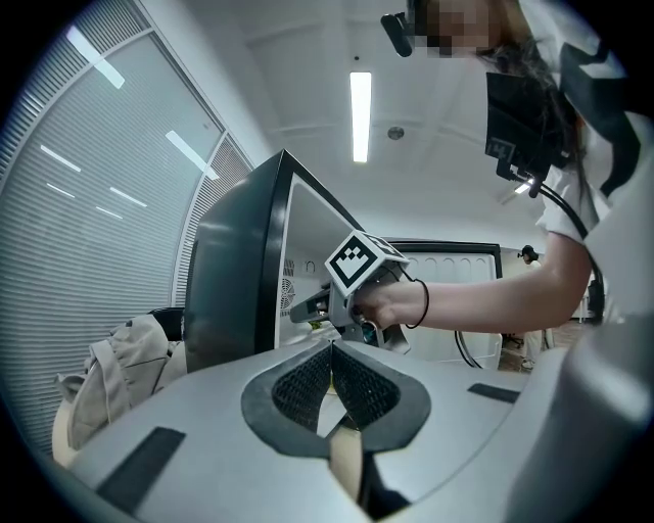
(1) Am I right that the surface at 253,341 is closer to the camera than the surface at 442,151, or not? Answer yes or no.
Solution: Yes
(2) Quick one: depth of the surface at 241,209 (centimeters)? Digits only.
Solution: 17.8
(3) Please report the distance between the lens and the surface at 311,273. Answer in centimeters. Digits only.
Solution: 52.7
